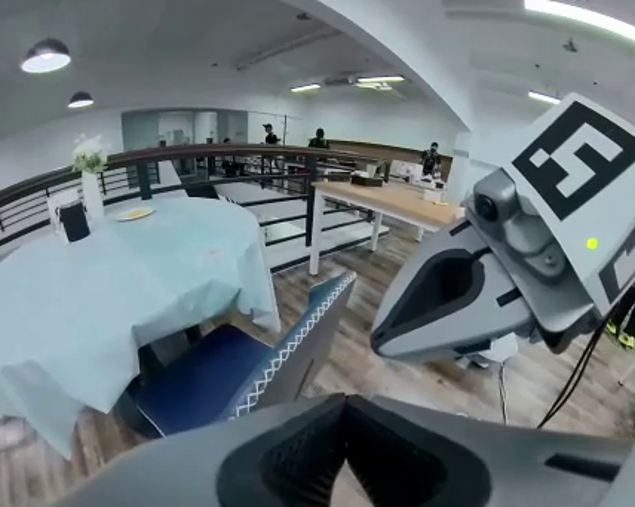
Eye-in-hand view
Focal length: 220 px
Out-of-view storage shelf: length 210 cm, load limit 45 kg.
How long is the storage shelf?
210 cm

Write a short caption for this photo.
A robot gripper's view of a blue chair beside a table draped in pale cloth, with a railing and people behind.

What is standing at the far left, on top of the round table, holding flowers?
A white vase

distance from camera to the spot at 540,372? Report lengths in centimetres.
Approximately 92.9 centimetres.

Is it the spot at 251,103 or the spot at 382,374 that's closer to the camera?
The spot at 382,374.

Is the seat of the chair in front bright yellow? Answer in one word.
No

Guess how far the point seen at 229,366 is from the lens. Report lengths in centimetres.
Approximately 58.3 centimetres.

